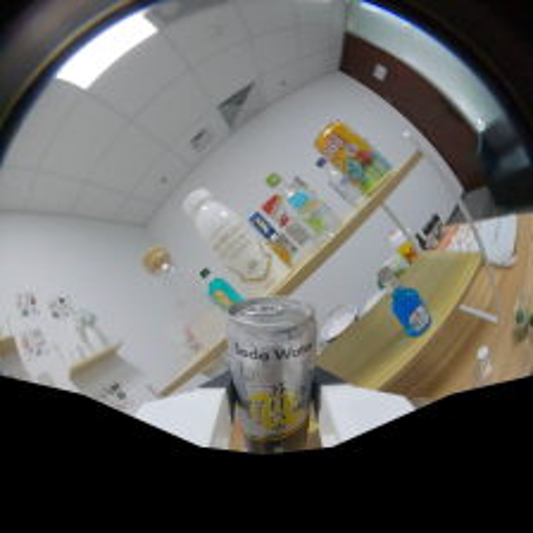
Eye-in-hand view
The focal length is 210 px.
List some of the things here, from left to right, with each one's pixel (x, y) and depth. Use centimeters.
1. clear plastic bottle: [184, 298]; 23.2 cm
2. teal liquid bottle: [222, 293]; 33.5 cm
3. white bottle: [243, 253]; 21.2 cm
4. clear plastic bottle: [320, 222]; 20.6 cm
5. clear plastic bottle: [339, 182]; 29.4 cm
6. yellow can: [339, 143]; 19.4 cm
7. yellow bottle: [398, 241]; 58.5 cm
8. clear plastic bottle: [398, 265]; 57.1 cm
9. blue liquid bottle: [410, 310]; 19.4 cm

